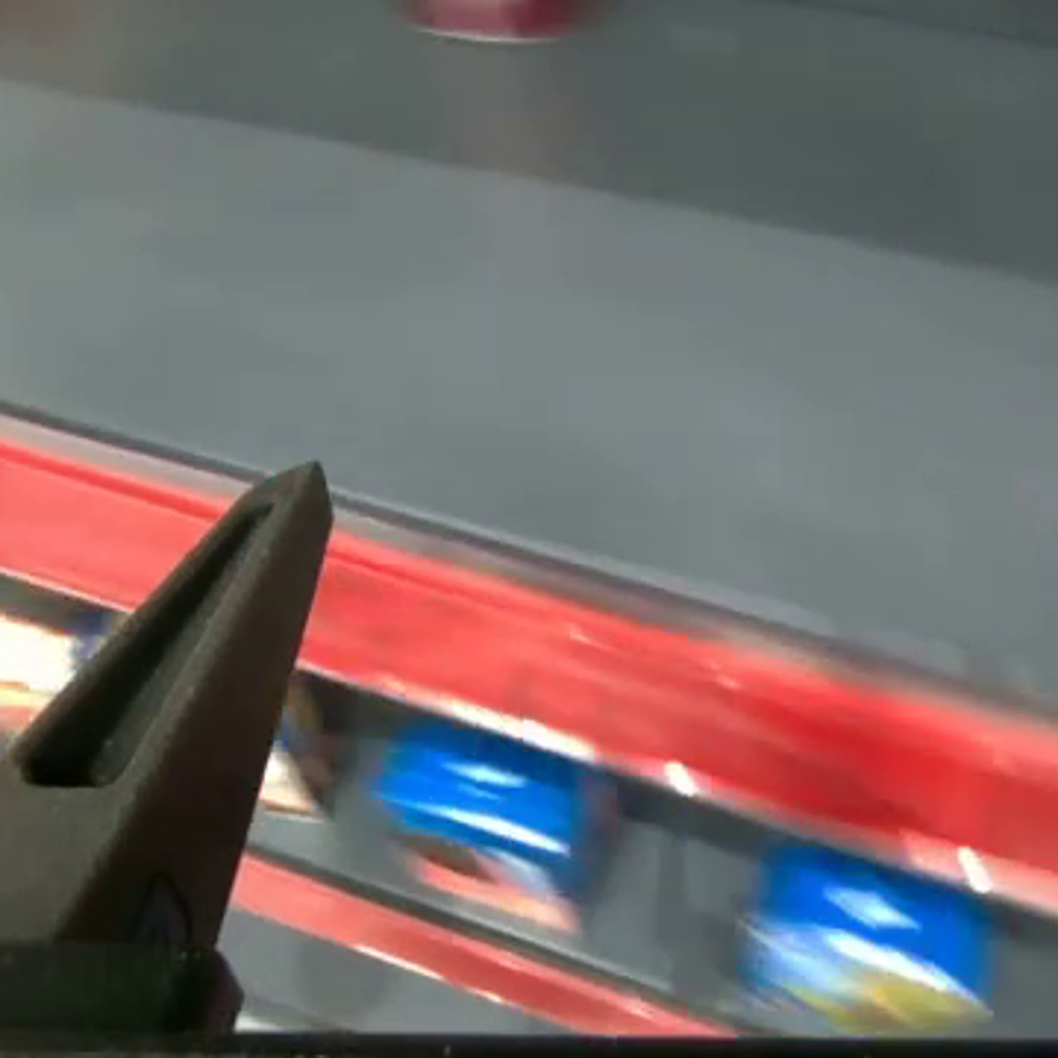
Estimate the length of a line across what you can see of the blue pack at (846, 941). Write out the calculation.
Real size ≈ 10.7 cm
Edge pixels: (747, 932), (985, 954)
Apparent size = √((985 - 747)² + (954 - 932)²) = 239 px
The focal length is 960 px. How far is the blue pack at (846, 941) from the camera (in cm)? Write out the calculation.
Depth = focal length · real size / apparent size = 960 · 10.7 / 239 = 43.0 cm
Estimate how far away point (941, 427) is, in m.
0.232
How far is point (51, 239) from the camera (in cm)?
28.6
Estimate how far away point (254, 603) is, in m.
0.095
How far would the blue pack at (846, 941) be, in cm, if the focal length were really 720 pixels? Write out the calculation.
Depth = focal length · real size / apparent size = 720 · 10.7 / 239 = 32.2 cm
